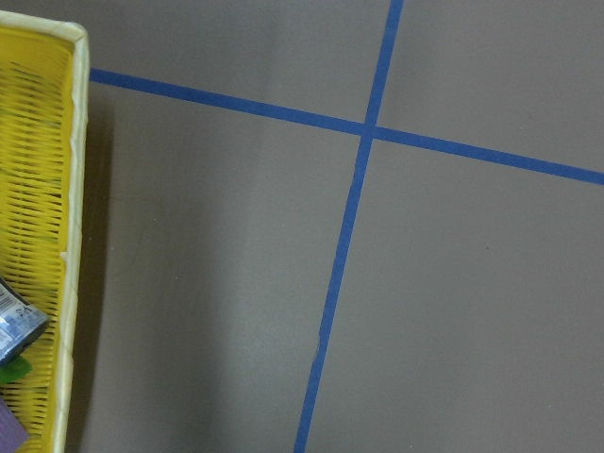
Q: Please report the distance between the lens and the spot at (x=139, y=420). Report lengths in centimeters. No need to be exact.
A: 39
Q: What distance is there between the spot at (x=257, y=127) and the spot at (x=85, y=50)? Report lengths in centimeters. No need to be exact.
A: 13
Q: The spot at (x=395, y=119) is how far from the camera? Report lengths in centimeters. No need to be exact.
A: 36
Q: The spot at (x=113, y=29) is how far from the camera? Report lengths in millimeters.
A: 336
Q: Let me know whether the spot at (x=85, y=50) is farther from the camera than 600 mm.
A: no
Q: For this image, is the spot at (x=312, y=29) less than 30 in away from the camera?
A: yes
